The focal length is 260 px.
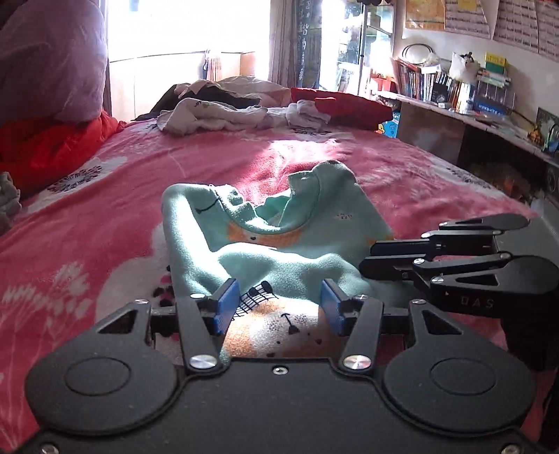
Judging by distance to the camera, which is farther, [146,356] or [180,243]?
[180,243]

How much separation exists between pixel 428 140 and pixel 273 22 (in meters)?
1.684

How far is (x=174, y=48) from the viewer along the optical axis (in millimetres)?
2563

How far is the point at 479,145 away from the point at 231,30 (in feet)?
10.737

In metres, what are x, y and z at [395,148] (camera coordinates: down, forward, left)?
(-0.194, 0.591, -0.288)

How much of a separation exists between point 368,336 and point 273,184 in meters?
0.294

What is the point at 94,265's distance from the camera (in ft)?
0.641

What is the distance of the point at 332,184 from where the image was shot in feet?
0.704

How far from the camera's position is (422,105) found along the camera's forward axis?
1058 millimetres

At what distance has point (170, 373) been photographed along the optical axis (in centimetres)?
5.1

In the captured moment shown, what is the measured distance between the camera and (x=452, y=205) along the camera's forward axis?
14.19 inches

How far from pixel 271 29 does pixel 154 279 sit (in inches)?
92.74

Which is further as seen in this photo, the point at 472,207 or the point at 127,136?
the point at 127,136

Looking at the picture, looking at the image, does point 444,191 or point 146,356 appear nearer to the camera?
point 146,356

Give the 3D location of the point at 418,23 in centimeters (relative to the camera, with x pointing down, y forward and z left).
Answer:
(-147.7, 126.5, -100.3)

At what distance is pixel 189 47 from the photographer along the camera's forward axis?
2.643m

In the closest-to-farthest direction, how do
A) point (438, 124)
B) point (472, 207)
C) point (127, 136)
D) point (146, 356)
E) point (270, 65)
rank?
point (146, 356)
point (472, 207)
point (127, 136)
point (438, 124)
point (270, 65)

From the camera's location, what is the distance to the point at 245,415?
1.70 inches

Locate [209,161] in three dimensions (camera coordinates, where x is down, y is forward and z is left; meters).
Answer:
(-0.107, 0.413, 0.119)

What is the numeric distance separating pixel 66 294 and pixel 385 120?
929 millimetres

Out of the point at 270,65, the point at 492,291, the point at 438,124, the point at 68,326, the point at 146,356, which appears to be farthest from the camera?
the point at 270,65

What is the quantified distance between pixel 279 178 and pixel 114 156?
385 millimetres

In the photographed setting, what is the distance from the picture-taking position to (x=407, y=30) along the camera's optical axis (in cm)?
136.4
